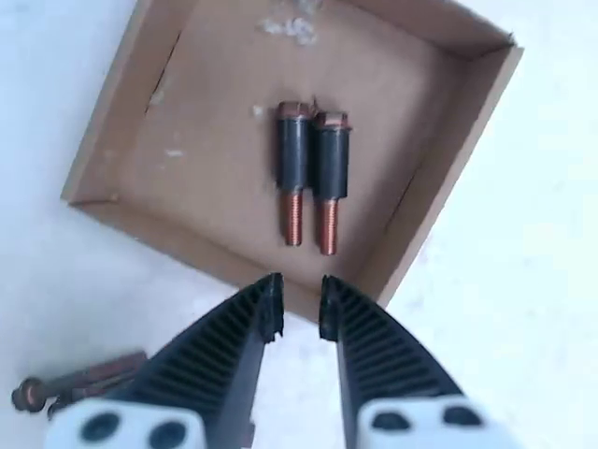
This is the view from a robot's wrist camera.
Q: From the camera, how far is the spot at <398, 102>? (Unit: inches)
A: roughly 8.6 inches
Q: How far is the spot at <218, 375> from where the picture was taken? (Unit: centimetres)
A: roughly 8.9 centimetres
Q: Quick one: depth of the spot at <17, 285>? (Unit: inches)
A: roughly 9.2 inches
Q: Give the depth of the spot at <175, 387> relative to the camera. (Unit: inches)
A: roughly 3.3 inches
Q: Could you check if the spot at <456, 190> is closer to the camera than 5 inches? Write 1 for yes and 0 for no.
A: 0
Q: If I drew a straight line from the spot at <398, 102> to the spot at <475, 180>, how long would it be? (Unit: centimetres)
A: roughly 5.8 centimetres
